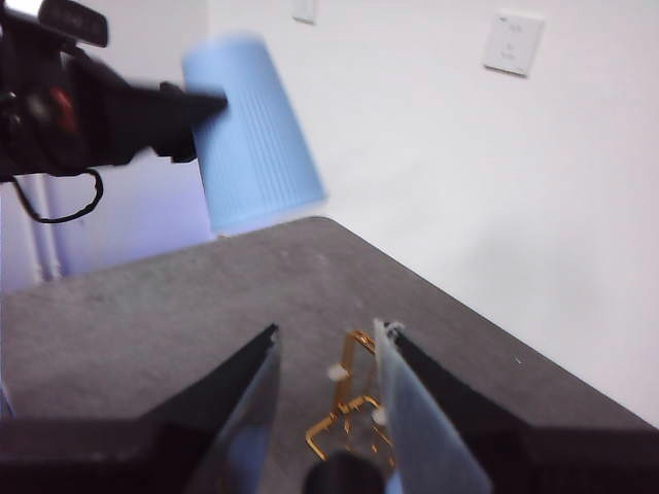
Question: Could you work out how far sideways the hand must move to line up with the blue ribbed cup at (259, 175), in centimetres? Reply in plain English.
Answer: The side-to-side move that centers the gripper on the blue ribbed cup at (259, 175) is 4.3 cm to the left.

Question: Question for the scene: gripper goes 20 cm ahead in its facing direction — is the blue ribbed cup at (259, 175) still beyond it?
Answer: No

